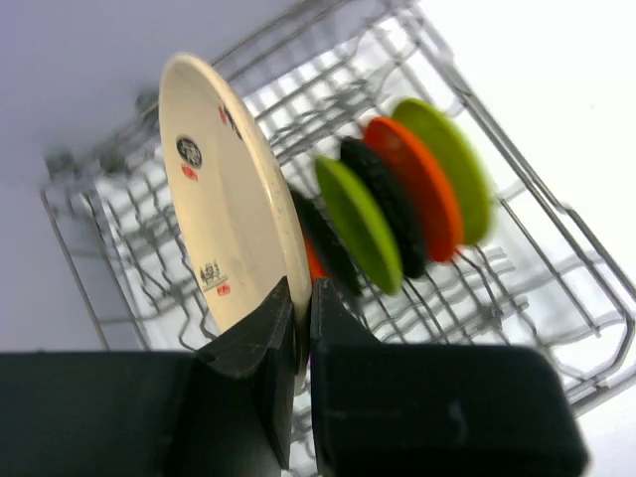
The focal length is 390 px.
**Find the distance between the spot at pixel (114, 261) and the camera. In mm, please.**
516 mm

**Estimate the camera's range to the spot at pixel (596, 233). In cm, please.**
36.9 cm

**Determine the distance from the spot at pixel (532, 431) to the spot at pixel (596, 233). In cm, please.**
42.1 cm

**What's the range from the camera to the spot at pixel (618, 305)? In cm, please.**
35.5 cm

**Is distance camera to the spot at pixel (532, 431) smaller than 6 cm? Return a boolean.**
True

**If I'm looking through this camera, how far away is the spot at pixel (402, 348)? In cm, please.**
3.5 cm

